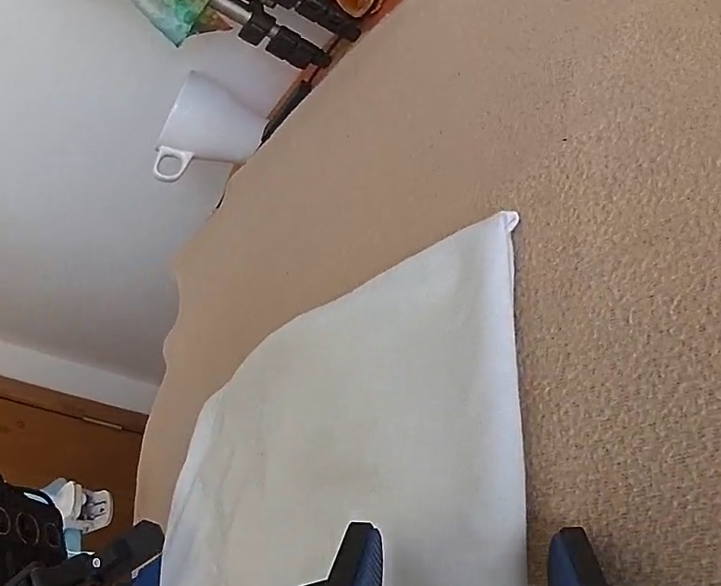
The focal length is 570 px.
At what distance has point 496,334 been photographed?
143 mm

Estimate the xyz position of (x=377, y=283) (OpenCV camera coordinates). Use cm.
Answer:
(0.6, -0.3, 20.6)

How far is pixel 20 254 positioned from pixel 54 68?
1.811 ft

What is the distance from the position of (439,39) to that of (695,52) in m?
0.152

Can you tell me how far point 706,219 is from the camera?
0.107 metres

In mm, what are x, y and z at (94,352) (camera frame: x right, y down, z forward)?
(-757, 136, 1495)

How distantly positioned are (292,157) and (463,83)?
187 millimetres

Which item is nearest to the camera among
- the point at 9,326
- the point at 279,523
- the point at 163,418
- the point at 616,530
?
the point at 616,530

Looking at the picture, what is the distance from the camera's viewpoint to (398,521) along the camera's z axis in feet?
0.488

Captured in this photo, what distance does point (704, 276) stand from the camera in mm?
102

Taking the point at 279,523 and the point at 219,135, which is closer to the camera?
the point at 279,523

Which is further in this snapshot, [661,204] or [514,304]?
[514,304]

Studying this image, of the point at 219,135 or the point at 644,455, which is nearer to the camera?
the point at 644,455

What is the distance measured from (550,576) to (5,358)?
180.2cm

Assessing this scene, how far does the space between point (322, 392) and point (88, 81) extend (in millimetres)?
527

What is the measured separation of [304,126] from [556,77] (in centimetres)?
24.7

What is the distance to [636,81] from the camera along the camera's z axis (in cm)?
13.9

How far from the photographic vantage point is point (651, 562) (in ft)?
0.292

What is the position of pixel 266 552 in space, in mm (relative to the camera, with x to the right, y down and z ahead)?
(-41, 102, 212)

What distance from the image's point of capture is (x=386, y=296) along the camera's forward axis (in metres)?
0.196

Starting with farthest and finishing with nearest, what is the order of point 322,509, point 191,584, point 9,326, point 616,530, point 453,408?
point 9,326 > point 191,584 > point 322,509 > point 453,408 > point 616,530

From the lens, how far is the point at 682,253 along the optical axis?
109 millimetres

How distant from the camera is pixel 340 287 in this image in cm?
23.9
